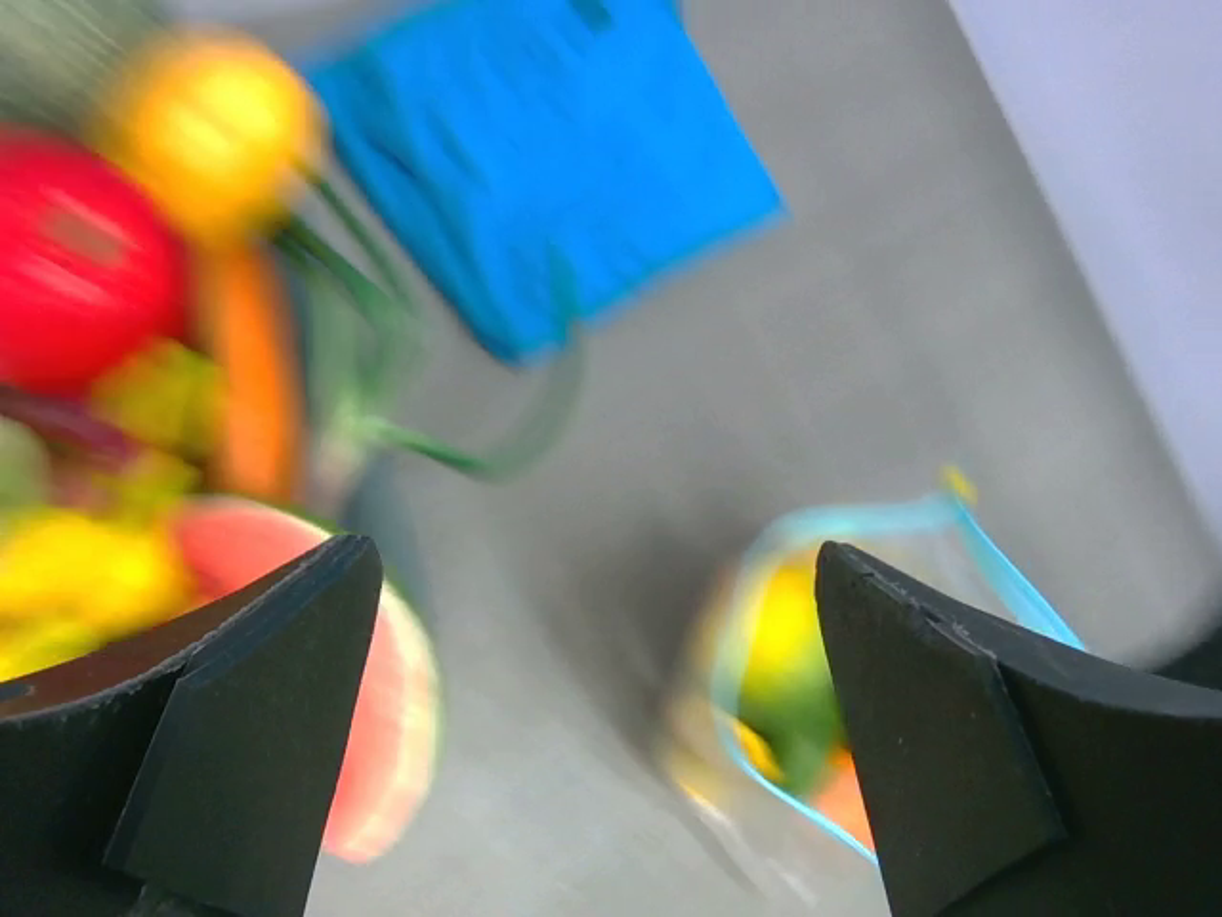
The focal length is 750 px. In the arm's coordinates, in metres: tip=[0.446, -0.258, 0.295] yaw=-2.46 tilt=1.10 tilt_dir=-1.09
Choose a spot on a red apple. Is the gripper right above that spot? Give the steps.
Red apple: pixel (67, 258)
Spot straight below the gripper: (403, 584)
Error right in the picture ≈ -0.123 m
Error up in the picture ≈ 0.090 m
Picture right, in the arm's axes = (cos(yaw), sin(yaw)) = (cos(-2.46), sin(-2.46)) = (-0.777, -0.630)
Picture up, in the arm's axes = (-sin(yaw), cos(yaw)) = (0.630, -0.777)
Move = error right · picture right + error up · picture up = -0.123 · (-0.777, -0.630) + 0.090 · (0.630, -0.777) = (0.152, 0.008) m
Goal = tip + move = (0.446, -0.258) + (0.152, 0.008) = (0.598, -0.250) m
Distance to move = √(0.152² + 0.008²) = 0.152 m
Lined up (within 0.02 m)? 0.152 ≥ 0.02, so no
